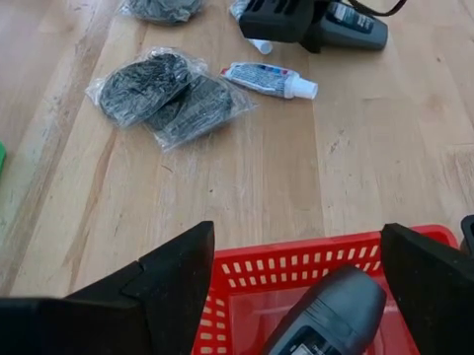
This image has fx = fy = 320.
* **Euclidean distance to the red basket at [264, 275] from fingertips:** 0.102 m.
